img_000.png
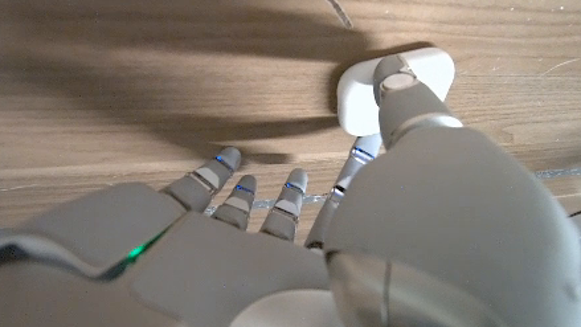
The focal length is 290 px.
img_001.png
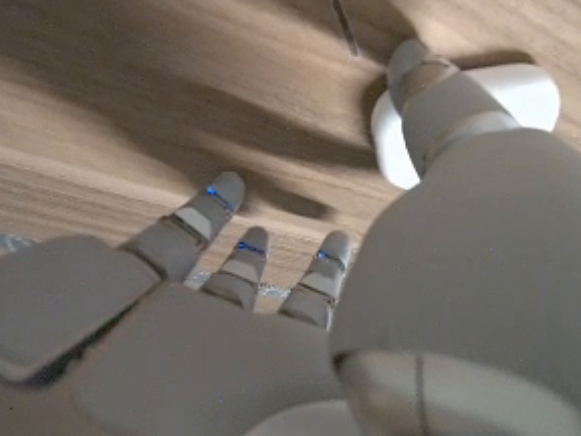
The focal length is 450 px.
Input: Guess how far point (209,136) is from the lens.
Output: 7.0 inches
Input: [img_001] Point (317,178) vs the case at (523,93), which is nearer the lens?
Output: the case at (523,93)
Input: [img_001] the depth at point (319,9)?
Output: 5.1 inches
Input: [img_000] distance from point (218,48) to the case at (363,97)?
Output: 2.9 inches
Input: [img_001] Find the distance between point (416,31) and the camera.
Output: 5.3 inches
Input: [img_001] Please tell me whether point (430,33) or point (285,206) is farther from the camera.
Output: point (285,206)
